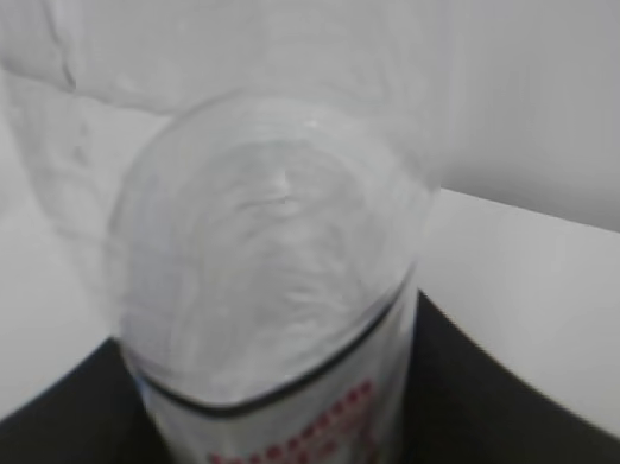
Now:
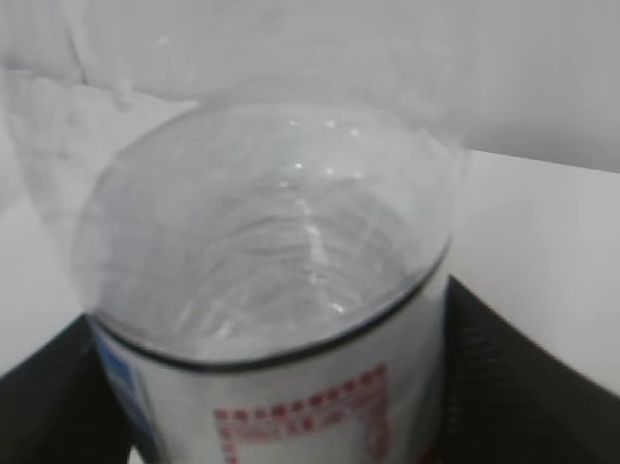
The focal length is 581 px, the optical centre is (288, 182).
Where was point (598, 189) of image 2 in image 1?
[544, 236]
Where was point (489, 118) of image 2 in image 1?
[456, 157]
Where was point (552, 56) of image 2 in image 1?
[514, 108]
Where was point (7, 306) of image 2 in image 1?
[1, 316]
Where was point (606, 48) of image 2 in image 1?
[561, 106]
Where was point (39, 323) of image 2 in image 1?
[31, 335]
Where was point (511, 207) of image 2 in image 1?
[466, 248]
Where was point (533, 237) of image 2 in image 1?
[483, 279]
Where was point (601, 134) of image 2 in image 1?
[554, 180]
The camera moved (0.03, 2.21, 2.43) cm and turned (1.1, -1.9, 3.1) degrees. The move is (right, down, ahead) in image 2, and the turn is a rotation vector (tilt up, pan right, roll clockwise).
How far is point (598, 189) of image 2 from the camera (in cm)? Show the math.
Match in image 1: (544, 236)
Lens distortion: small
Corrected for the turn = (544, 236) rotated by (-1.1, 1.9, -3.1) degrees = (571, 233)
Disparity in y = 233 - 189 = 44 px
Pixels from centre = 233 - 182 = 51 px
Depth = (focal length * move down - pixels from centre * move ahead) / disparity = (581 * 2.21 - 51 * 2.43) / 44 = (1284.01 - 123.93) / 44 = 1160.08 / 44 = 26.4 cm
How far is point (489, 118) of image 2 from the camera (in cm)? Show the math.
Match in image 1: (456, 157)
Lens distortion: small
Corrected for the turn = (456, 157) rotated by (-1.1, 1.9, -3.1) degrees = (476, 158)
Disparity in y = 158 - 118 = 40 px
Pixels from centre = 158 - 182 = -24 px
Depth = (focal length * move down - pixels from centre * move ahead) / disparity = (581 * 2.21 - (-24) * 2.43) / 40 = (1284.01 - (-58.32)) / 40 = 1342.33 / 40 = 33.6 cm
